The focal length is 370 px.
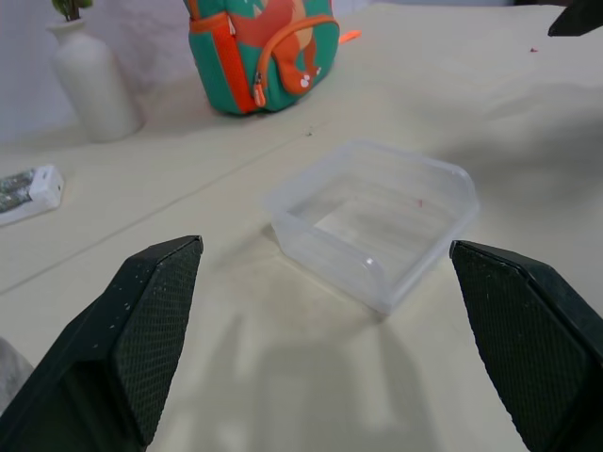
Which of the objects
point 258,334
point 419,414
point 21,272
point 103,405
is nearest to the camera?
point 103,405

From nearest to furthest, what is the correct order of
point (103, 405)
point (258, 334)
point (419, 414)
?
point (103, 405) < point (419, 414) < point (258, 334)

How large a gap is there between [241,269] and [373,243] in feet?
0.307

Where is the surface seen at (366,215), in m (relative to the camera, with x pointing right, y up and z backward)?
(0.049, 0.009, -0.281)

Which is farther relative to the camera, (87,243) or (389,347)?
(87,243)

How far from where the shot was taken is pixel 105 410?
0.200ft

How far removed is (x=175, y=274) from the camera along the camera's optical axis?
82 millimetres

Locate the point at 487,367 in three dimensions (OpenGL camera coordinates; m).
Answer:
(0.042, -0.032, -0.083)

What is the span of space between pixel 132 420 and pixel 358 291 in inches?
6.90

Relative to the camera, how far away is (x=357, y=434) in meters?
0.164

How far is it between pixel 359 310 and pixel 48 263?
0.870 ft

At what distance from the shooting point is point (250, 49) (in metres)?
0.425

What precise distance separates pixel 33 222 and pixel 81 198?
0.163ft

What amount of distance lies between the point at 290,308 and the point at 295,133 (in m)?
0.250

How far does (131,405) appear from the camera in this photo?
6.2 cm

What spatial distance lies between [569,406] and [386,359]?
135 mm

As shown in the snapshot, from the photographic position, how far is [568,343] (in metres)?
0.061

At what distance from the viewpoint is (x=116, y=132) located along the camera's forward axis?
50.8 cm

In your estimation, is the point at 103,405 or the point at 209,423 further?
the point at 209,423

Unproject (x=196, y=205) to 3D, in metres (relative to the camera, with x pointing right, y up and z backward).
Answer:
(-0.096, 0.020, -0.339)

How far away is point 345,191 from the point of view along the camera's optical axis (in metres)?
0.308

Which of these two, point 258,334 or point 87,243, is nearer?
point 258,334

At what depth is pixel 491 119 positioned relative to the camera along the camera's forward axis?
36.5 centimetres
